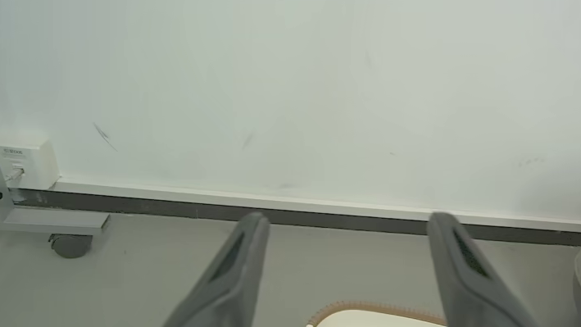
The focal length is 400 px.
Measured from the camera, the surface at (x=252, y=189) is 0.837 m away.
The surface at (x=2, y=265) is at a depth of 0.732 m.
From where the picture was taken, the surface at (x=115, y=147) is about 0.808 m away.
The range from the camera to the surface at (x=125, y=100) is 0.758 m.
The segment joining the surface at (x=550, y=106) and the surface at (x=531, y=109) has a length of 0.036 m.
